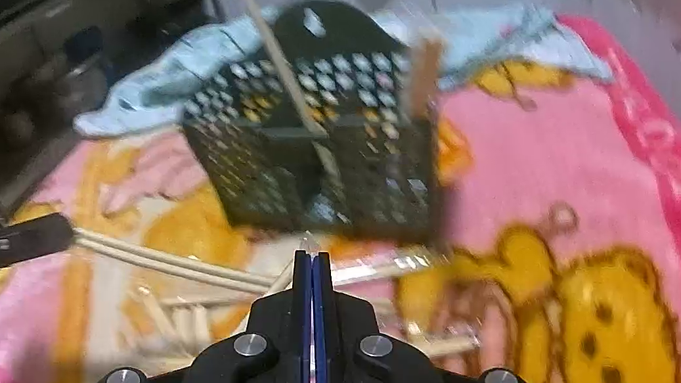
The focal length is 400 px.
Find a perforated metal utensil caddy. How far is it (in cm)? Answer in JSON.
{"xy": [242, 129], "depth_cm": 26.5}
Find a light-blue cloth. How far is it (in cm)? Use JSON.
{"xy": [148, 99], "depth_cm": 57.6}
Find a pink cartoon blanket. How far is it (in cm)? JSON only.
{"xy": [600, 271], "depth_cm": 22.1}
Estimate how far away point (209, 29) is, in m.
0.777
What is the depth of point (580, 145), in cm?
31.7
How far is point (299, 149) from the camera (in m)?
0.265
